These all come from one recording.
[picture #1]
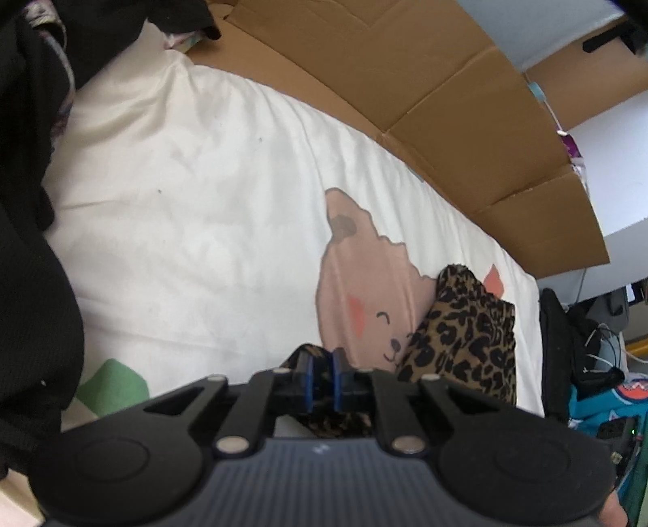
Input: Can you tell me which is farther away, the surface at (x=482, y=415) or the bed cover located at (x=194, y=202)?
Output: The bed cover located at (x=194, y=202)
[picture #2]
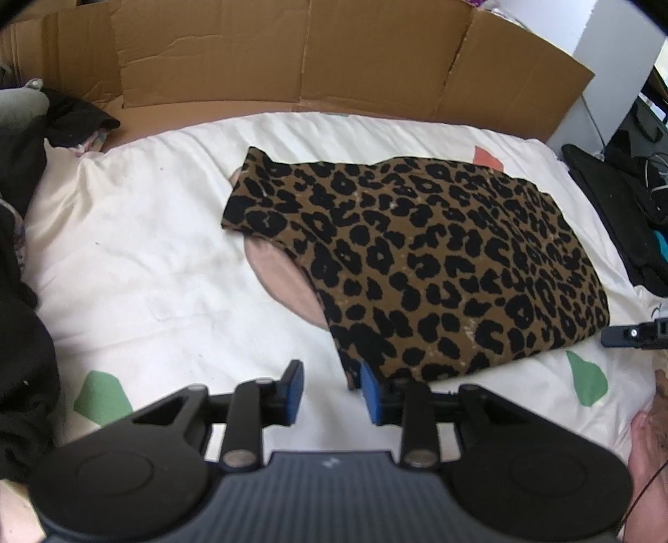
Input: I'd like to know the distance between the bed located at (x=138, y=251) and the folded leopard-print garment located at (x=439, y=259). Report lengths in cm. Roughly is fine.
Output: 24 centimetres
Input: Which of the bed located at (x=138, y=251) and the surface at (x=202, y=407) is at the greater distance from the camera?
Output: The bed located at (x=138, y=251)
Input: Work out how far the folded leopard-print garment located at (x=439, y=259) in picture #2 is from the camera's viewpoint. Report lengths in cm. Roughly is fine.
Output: 22 centimetres
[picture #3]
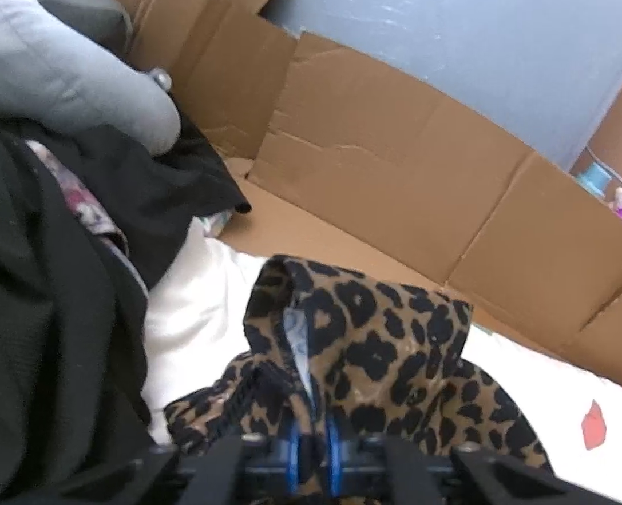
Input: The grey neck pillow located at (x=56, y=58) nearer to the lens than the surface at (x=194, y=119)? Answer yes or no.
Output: Yes
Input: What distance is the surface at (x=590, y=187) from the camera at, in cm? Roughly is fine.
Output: 50 centimetres
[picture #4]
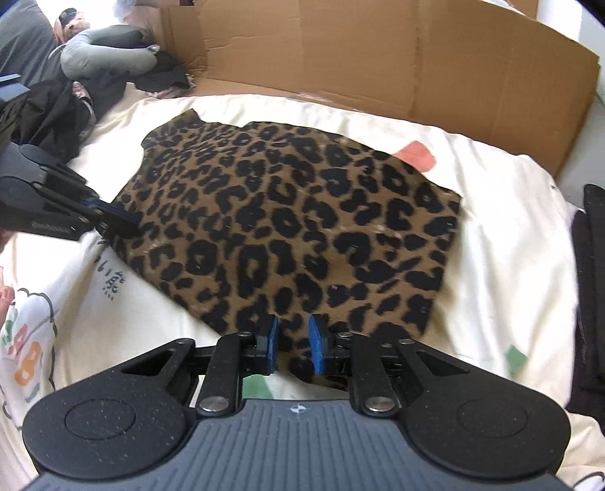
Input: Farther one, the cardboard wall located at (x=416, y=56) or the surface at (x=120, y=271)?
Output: The cardboard wall located at (x=416, y=56)
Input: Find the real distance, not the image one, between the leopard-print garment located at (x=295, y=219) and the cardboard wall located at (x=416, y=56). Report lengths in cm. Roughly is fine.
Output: 29 centimetres
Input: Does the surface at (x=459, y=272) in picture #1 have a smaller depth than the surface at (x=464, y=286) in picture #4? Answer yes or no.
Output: No
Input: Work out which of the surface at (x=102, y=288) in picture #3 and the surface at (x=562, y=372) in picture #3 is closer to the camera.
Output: The surface at (x=102, y=288) in picture #3
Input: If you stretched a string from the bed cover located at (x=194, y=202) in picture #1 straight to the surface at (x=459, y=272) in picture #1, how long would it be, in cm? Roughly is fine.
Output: 26 centimetres
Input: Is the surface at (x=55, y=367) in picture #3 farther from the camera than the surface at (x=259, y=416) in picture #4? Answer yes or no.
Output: Yes
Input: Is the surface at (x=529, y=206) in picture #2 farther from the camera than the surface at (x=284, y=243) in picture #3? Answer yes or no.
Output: No
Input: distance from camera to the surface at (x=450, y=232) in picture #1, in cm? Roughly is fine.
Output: 37 centimetres
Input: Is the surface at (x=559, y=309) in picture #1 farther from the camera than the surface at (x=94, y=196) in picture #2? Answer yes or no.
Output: Yes
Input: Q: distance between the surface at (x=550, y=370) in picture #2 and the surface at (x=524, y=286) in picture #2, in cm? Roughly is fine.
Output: 8 centimetres
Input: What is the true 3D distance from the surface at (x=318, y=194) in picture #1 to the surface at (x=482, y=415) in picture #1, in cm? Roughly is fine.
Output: 21 centimetres
